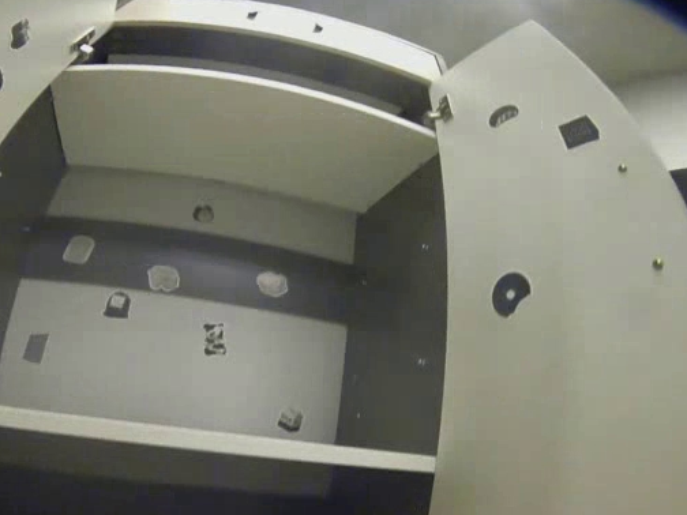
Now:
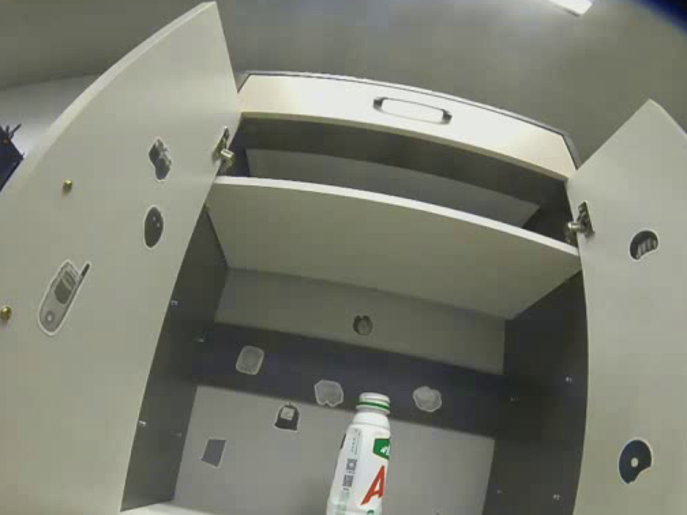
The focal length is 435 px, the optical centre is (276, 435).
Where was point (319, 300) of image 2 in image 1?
[158, 191]
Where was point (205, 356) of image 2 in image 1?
[31, 248]
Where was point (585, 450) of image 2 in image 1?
[450, 298]
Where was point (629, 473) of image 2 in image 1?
[505, 306]
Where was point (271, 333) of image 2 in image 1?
[105, 223]
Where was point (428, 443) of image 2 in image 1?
[274, 330]
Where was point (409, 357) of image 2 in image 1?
[253, 244]
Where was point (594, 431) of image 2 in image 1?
[459, 274]
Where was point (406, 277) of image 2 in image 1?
[252, 164]
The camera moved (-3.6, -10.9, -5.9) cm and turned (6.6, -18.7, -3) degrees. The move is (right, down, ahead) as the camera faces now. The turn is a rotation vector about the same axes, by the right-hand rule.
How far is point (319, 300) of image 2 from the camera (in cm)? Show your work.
Same point in image 1: (158, 191)
Lens distortion: too large to triangulate
Estimated depth: about 68.6 cm
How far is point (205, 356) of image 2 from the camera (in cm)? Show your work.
Same point in image 1: (31, 248)
Lens distortion: too large to triangulate
Estimated depth: about 68.3 cm
